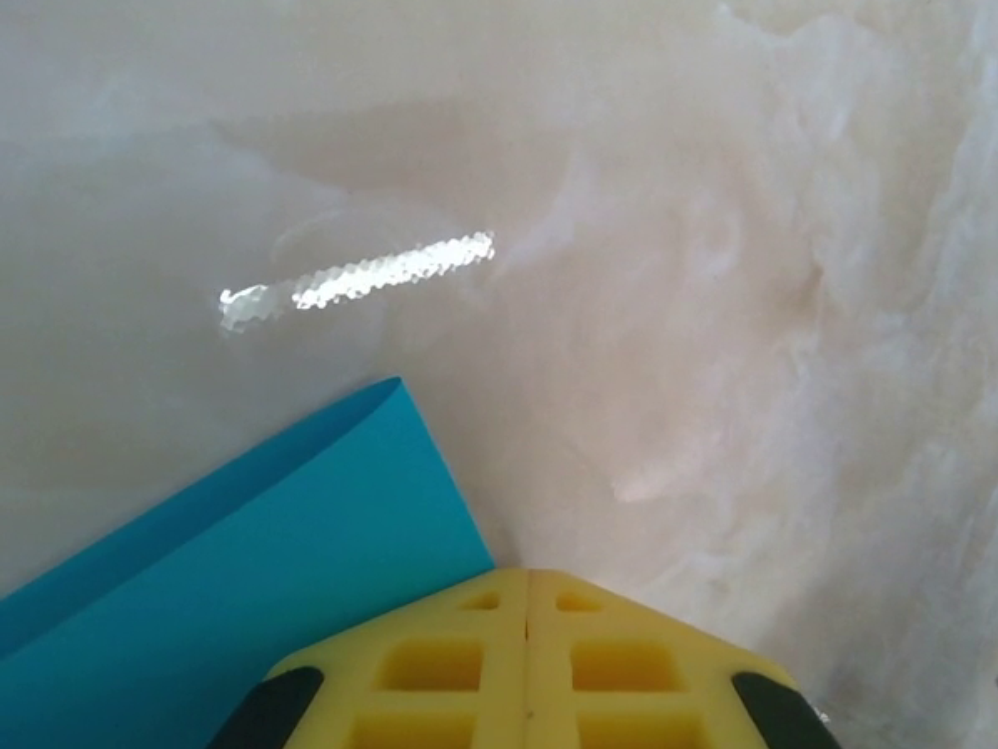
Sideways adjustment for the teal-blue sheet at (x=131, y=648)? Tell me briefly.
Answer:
Taken left-right from the claw, the teal-blue sheet at (x=131, y=648) is located 3.9 centimeters left.
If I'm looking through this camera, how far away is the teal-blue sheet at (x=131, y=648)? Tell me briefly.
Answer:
The teal-blue sheet at (x=131, y=648) is at a depth of 6.4 centimeters.
